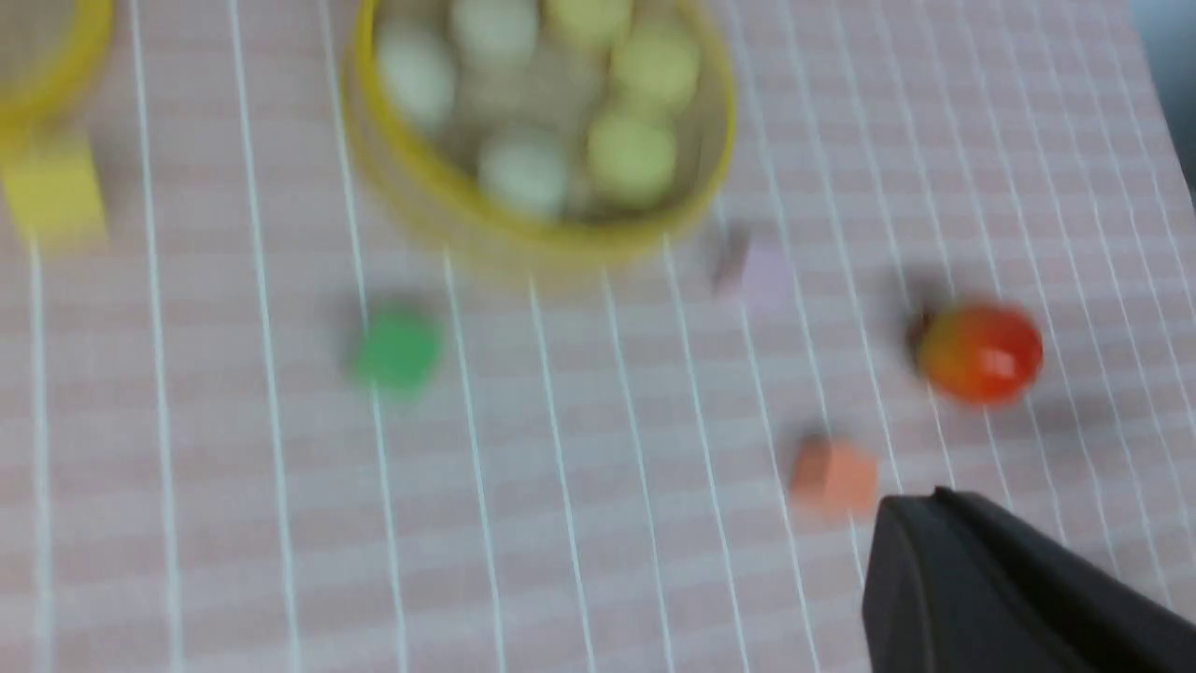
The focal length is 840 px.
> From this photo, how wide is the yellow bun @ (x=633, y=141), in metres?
Maybe 0.051 metres.
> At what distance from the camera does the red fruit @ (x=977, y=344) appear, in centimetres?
Depth: 53.1 centimetres.
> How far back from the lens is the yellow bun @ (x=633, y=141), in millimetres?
Around 486 millimetres.
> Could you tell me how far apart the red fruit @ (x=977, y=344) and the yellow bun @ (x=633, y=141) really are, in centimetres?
Estimated: 25.1 centimetres.
